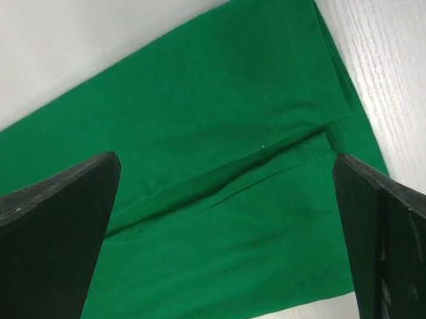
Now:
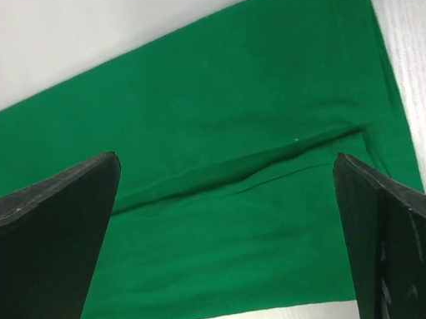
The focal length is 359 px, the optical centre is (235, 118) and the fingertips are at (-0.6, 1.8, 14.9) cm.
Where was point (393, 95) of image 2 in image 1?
[350, 92]
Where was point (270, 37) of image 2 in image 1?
[225, 49]
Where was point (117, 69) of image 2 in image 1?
[79, 97]
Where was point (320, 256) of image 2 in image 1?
[302, 257]
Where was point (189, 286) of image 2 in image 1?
[178, 304]
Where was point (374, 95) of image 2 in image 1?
[331, 94]
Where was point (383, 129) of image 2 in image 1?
[344, 126]
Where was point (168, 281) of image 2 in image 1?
[157, 302]
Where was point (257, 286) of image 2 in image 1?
[244, 295]
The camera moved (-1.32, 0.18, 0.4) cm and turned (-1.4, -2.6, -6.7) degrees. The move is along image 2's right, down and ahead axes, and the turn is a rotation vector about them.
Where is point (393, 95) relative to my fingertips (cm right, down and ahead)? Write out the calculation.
Match in image 1: (350, 92)
Lens distortion: small
Without the rotation = (350, 92) rotated by (1.4, 2.6, 6.7) degrees = (371, 98)
Disparity in x = 371 - 393 = -22 px
Pixels from centre = 371 - 235 = 136 px
Depth = (focal length * move right - pixels from centre * move ahead) / disparity = (359 * (-1.32) - 136 * 0.4) / (-22) = (-473.88 - 54.4) / (-22) = -528.28 / (-22) = 24.0 cm
Right of the camera: about 10.7 cm
Down from the camera: about -1.6 cm
Offset = (right, down, depth) - fingertips = (10.7, -1.6, 24.0) - (-0.6, 1.8, 14.9) = (11.3, -3.4, 9.1) cm
Between the fingers? no
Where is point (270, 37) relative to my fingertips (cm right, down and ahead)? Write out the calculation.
Match in image 1: (225, 49)
Lens distortion: small
Without the rotation = (225, 49) rotated by (1.4, 2.6, 6.7) degrees = (250, 40)
Disparity in x = 250 - 270 = -20 px
Pixels from centre = 250 - 235 = 15 px
Depth = (focal length * move right - pixels from centre * move ahead) / disparity = (359 * (-1.32) - 15 * 0.4) / (-20) = (-473.88 - 6) / (-20) = -479.88 / (-20) = 24.0 cm
Right of the camera = (x - centre x) * depth / focal length = (270 - 235) * 24.0 / 359 = 2.3 cm
Down from the camera = (y - centre y) * depth / focal length = (37 - 118) * 24.0 / 359 = -5.4 cm
Offset = (right, down, depth) - fingertips = (2.3, -5.4, 24.0) - (-0.6, 1.8, 14.9) = (2.9, -7.2, 9.1) cm
Between the fingers? no
